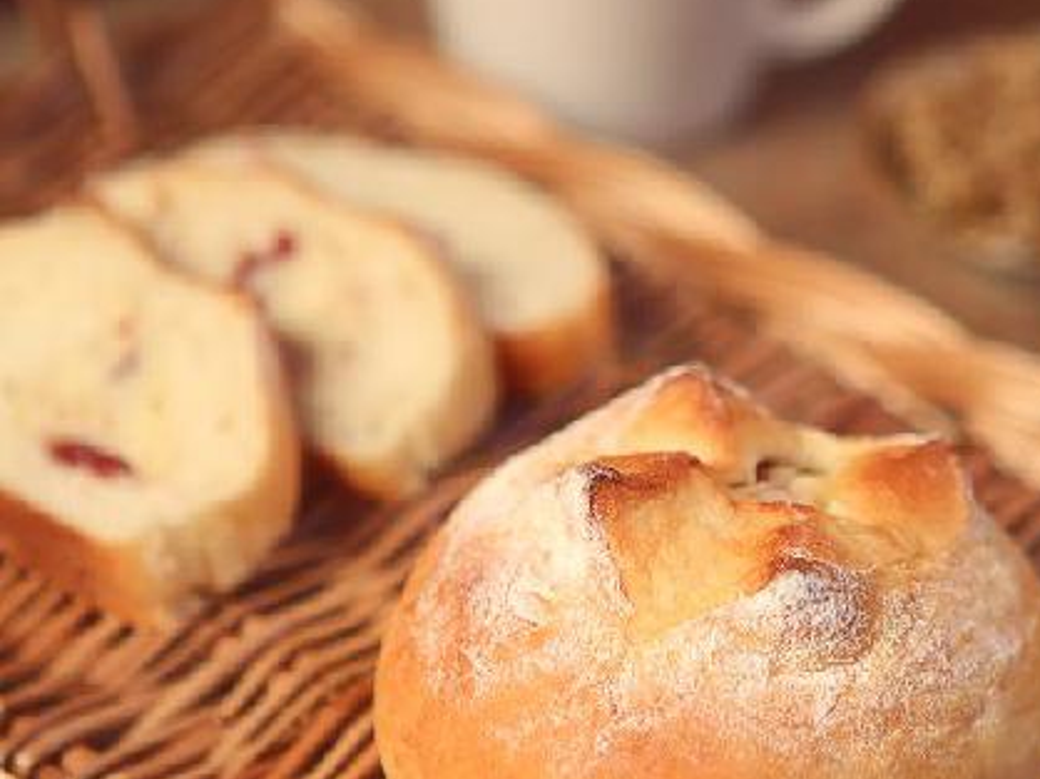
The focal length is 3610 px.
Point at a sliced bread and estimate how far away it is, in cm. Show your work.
Pixel: (481, 240)
Edge pixels: (257, 130), (610, 339)
Size in the image = √((610 - 257)² + (339 - 130)²) = 410 px
Physical size ≈ 7.0 cm
Depth = focal length × physical size / size in the image = 3610 × 7.0 / 410 = 61.6 cm
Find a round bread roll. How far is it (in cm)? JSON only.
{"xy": [720, 683], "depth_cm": 49.4}
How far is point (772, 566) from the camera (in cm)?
49.9
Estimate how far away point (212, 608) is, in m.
0.551
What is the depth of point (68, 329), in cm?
57.2
